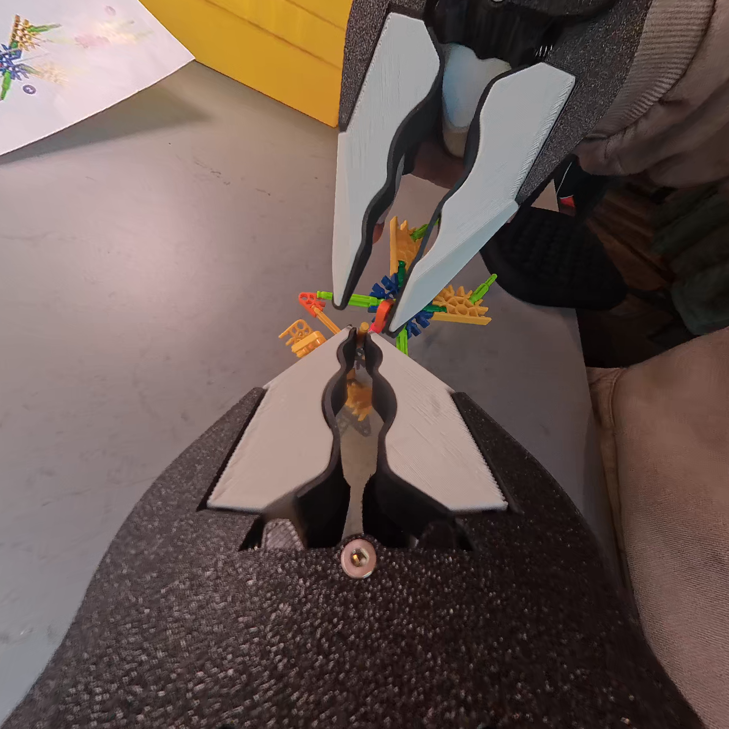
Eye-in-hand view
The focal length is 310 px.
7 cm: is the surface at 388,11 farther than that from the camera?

Yep

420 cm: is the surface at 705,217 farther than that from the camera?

Nope

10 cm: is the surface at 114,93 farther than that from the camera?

Yep

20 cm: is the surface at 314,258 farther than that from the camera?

Yep

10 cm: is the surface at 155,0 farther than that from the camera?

Yep

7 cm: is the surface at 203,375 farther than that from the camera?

Yep

